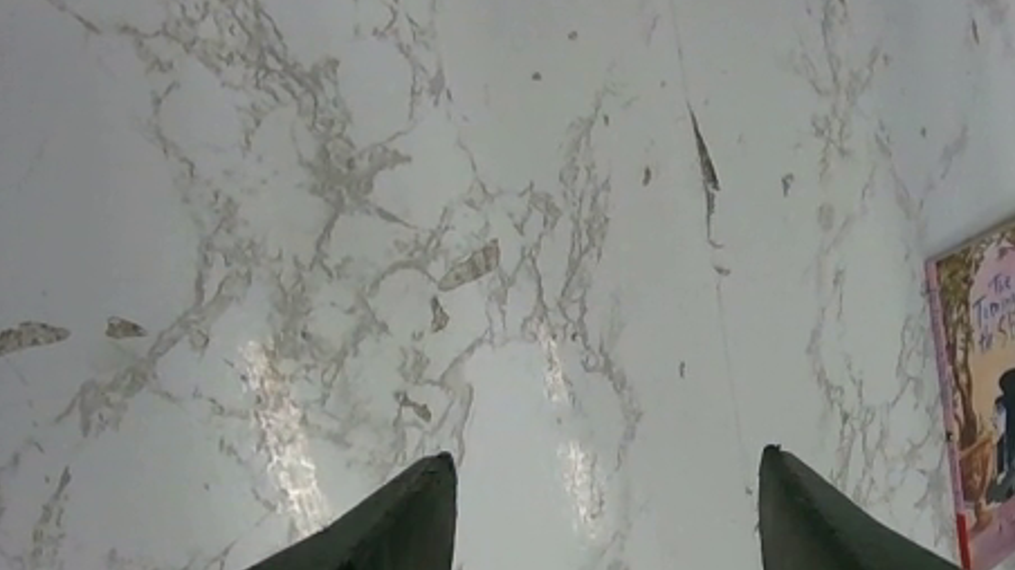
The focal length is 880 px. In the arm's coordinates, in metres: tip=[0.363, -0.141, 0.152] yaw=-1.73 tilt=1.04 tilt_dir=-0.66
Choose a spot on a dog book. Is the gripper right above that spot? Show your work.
Dog book: pixel (998, 290)
Spot straight below the gripper: (310, 419)
Gap right in the image ≈ 0.400 m
Gap up in the image ≈ 0.051 m
Image right, in the arm's axes = (cos(yaw), sin(yaw)) = (cos(-1.73), sin(-1.73)) = (-0.159, -0.987)
Image up, in the arm's axes = (-sin(yaw), cos(yaw)) = (0.987, -0.159)
Move = gap right × image right + gap up × image up = 0.400 × (-0.159, -0.987) + 0.051 × (0.987, -0.159) = (-0.013, -0.403) m
Goal = tip + move = (0.363, -0.141) + (-0.013, -0.403) = (0.350, -0.544) m
Length of the move = √((-0.013)² + (-0.403)²) = 0.403 m
Lined up (within 0.02 m)? 0.403 ≥ 0.02, so no
